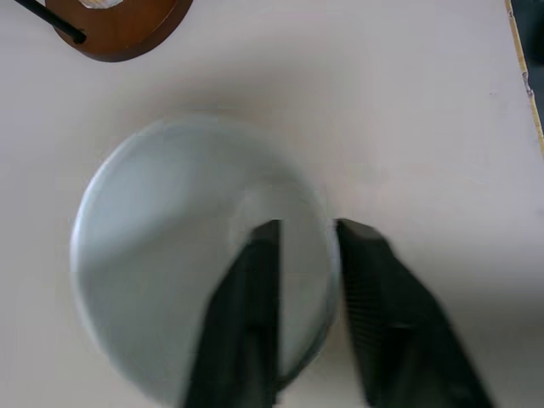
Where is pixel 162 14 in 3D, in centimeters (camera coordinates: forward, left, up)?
(17.7, 5.8, 10.2)

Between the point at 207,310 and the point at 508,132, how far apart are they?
5.47 inches

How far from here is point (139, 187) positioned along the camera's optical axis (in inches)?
4.18

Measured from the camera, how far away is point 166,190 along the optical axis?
11.3 cm

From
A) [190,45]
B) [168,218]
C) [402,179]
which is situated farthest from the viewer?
[190,45]

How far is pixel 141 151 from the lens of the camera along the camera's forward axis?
0.324 ft

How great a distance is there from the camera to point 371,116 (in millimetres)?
150

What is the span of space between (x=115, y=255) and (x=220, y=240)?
1.87 inches

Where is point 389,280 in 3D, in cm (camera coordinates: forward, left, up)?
(6.8, -2.4, -1.5)

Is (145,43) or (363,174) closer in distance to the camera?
(363,174)

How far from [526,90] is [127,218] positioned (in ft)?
0.528

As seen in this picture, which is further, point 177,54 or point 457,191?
point 177,54

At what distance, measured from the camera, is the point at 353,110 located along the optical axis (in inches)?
5.97

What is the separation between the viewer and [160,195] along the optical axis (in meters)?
0.112

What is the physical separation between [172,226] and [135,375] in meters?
0.051

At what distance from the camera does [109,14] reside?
7.35 inches

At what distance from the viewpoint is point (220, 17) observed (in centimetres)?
17.7

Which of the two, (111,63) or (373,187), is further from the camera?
(111,63)

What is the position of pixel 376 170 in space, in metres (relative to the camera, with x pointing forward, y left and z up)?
(0.147, -0.046, 0.016)

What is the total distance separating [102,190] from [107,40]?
12.9cm

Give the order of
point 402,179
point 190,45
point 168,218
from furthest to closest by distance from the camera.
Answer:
point 190,45
point 402,179
point 168,218

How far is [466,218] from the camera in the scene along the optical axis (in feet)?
0.450

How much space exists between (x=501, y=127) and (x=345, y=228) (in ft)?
0.328
